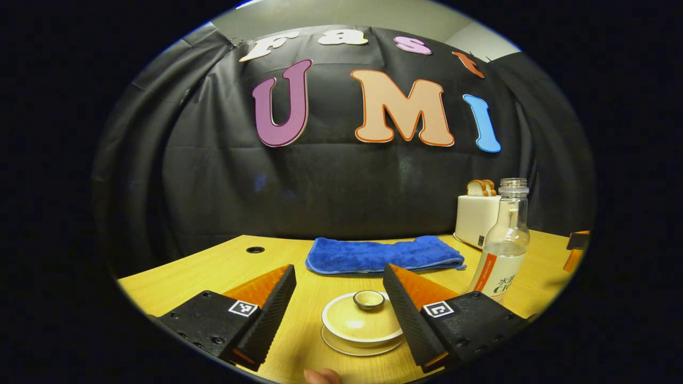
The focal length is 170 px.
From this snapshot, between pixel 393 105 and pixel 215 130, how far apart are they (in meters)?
0.639

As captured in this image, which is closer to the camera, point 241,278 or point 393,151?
point 241,278

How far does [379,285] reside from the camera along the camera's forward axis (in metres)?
0.239

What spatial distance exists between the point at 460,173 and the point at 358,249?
440 mm

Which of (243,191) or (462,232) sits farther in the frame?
(243,191)

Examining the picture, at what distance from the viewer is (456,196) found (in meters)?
0.474

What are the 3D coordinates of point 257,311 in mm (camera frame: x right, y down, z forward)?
(-45, 70, 63)

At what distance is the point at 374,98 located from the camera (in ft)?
1.477

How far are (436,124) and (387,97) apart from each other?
18.8 cm

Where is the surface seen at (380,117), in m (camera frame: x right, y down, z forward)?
(0.116, -0.273, 0.457)

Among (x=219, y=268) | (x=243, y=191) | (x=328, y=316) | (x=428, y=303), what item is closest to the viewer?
(x=428, y=303)

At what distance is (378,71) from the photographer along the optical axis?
1.438ft

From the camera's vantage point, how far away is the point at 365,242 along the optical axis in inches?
14.91

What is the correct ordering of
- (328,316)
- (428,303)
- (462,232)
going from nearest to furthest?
(428,303), (328,316), (462,232)

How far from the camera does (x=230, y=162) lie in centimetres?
49.3

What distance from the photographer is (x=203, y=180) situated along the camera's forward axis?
464 mm

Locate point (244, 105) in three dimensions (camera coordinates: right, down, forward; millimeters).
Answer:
(-361, -385, 471)

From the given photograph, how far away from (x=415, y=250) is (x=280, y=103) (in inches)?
24.33

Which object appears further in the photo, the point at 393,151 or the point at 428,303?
the point at 393,151

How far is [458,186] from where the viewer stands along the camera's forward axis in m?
0.470

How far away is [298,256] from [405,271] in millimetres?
305

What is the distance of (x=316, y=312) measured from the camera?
172 mm

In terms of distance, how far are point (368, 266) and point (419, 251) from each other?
11.9cm
